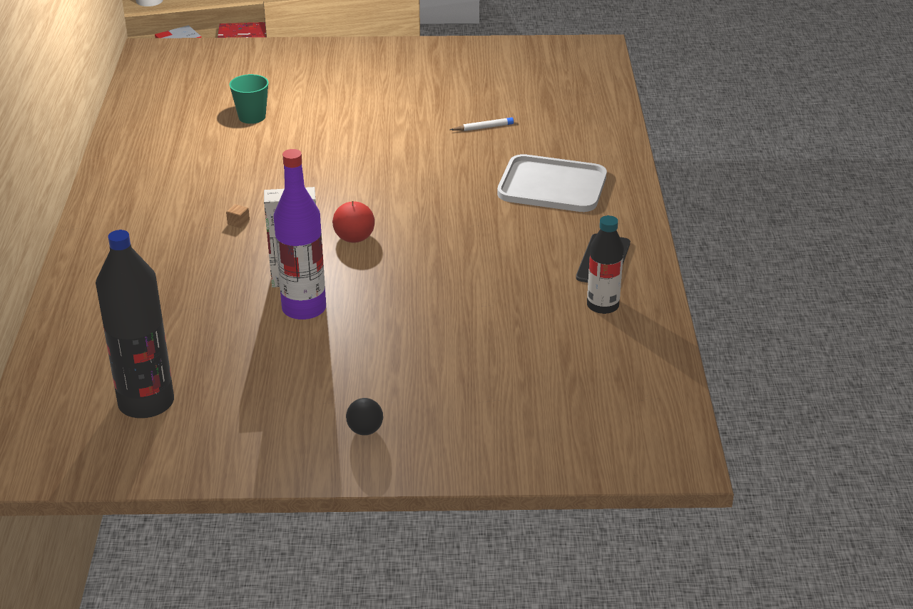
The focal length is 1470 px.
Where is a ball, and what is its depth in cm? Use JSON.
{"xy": [364, 416], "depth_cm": 220.4}
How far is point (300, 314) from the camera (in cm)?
247.1
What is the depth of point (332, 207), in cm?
275.8
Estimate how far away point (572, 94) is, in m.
3.11
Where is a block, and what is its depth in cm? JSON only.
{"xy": [237, 216], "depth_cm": 268.5}
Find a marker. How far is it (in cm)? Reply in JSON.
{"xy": [484, 124], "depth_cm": 298.6}
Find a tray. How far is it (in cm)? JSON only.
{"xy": [552, 182], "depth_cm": 282.0}
